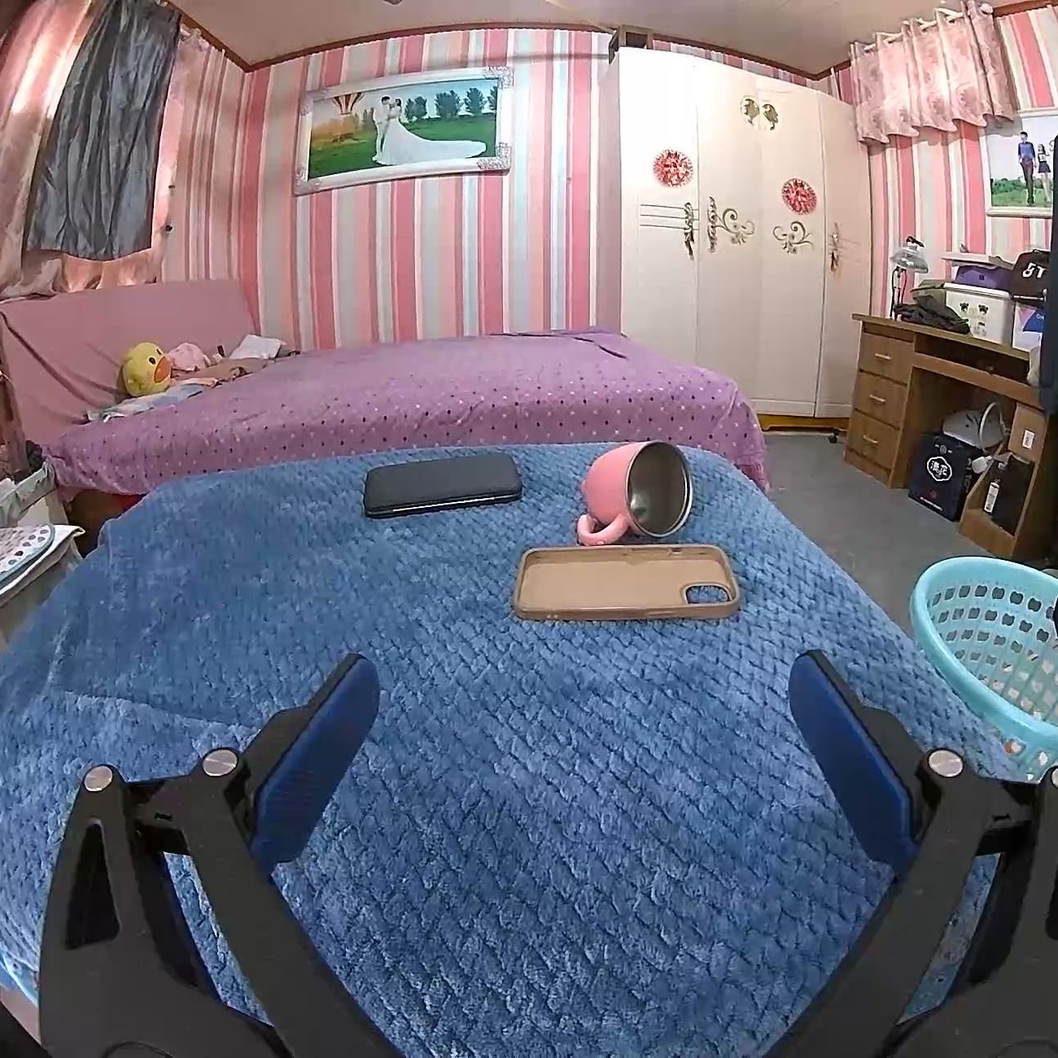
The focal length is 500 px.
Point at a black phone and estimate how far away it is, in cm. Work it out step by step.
Pixel: (443, 485)
Edges: (363, 494), (519, 474)
Apparent span = sqrt((519 - 363)^2 + (494 - 474)^2) = 157 px
True span: about 15.5 cm
Distance = focal length * true span / apparent span = 500 * 15.5 / 157 = 49.4 cm
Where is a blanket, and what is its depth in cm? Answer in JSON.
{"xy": [500, 774], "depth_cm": 20.4}
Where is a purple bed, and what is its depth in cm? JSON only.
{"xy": [419, 400], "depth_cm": 108.5}
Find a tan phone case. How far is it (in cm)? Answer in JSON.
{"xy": [627, 583], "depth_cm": 34.7}
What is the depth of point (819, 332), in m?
2.519
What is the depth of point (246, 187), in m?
2.120
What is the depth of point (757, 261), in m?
2.324
